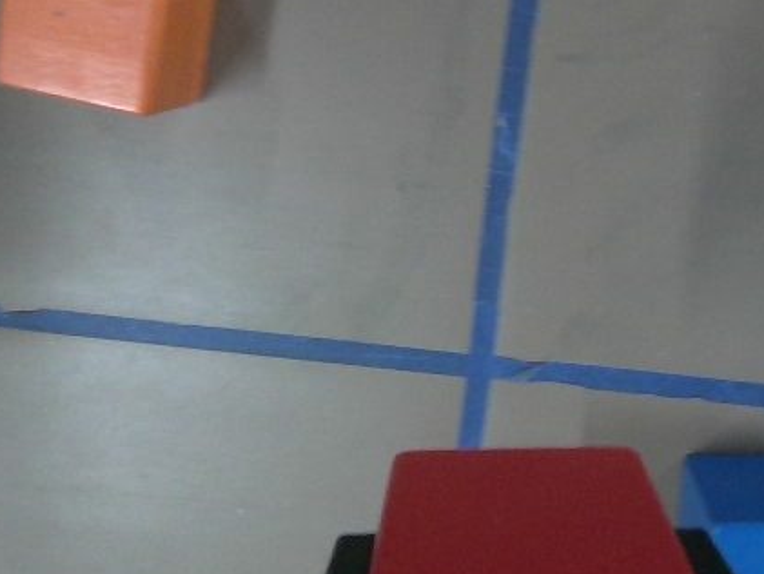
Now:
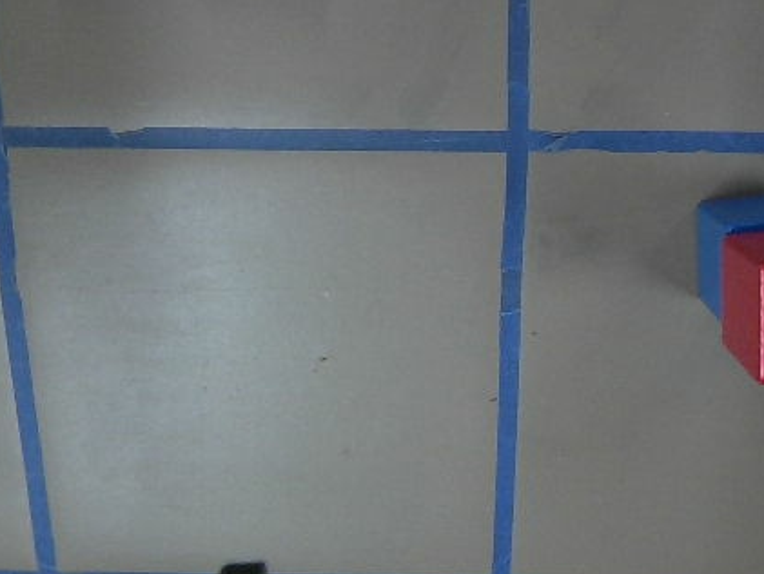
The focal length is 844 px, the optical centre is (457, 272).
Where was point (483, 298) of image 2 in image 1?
hidden
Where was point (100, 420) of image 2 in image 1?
out of view
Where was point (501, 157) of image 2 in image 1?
[460, 382]
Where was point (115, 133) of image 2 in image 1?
[5, 311]
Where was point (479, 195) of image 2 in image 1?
[431, 421]
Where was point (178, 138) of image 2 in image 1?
[79, 324]
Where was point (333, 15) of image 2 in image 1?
[272, 205]
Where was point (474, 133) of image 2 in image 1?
[430, 353]
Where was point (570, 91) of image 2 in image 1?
[548, 318]
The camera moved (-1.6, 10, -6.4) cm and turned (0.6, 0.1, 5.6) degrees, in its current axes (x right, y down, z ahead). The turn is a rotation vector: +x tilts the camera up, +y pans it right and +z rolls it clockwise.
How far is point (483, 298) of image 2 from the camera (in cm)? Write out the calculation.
Same point in image 1: hidden, so can't triangulate
Depth ≈ 41.4 cm
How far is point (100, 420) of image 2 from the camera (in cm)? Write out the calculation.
Same point in image 1: out of view, so can't triangulate
Depth ≈ 43.1 cm
